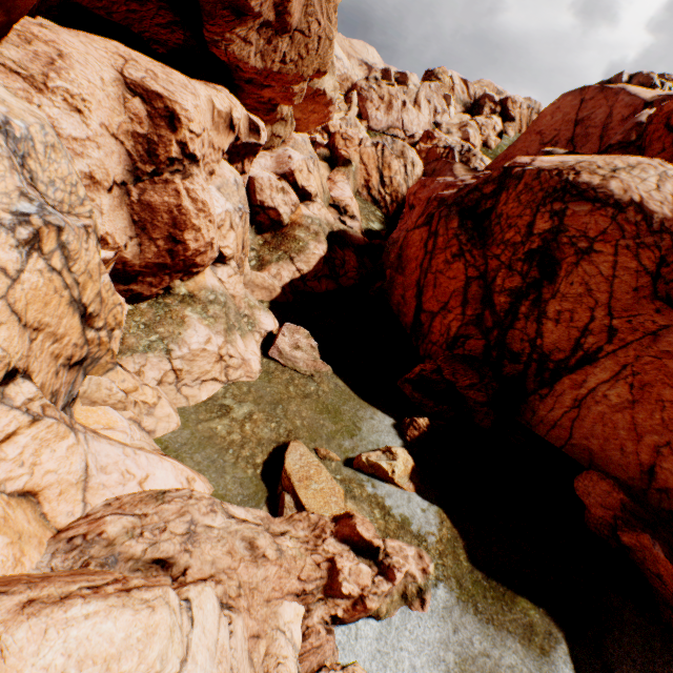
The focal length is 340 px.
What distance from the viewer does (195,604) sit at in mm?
4789

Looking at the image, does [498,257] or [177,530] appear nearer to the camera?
[177,530]

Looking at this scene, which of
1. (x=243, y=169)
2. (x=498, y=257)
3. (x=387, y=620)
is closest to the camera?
(x=387, y=620)

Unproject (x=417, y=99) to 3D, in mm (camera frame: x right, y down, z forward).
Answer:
(12942, -37657, 53438)

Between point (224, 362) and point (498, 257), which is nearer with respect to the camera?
point (224, 362)

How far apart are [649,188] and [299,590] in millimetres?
19928

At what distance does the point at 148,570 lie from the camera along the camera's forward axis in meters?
6.84

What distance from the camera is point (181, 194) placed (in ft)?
39.0

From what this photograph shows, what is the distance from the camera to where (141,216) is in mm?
11516

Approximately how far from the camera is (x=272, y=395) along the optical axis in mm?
15516

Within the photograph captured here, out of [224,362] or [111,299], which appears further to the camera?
[224,362]

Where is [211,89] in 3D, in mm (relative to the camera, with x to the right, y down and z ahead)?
(-5404, -10694, 14594)

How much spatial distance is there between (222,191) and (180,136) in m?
4.73

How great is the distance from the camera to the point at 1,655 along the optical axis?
3080 mm

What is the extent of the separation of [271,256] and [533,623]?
75.2 feet

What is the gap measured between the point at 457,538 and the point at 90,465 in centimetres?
1116

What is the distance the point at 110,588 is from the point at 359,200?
3975cm

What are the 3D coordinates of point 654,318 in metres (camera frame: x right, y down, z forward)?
(13.07, -0.76, 13.83)

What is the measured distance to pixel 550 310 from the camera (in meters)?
15.8

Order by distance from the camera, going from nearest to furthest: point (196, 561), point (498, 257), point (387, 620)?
1. point (196, 561)
2. point (387, 620)
3. point (498, 257)

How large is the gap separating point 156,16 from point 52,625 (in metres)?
19.1

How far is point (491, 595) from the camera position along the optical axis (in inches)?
397

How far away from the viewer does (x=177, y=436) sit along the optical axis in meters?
12.4
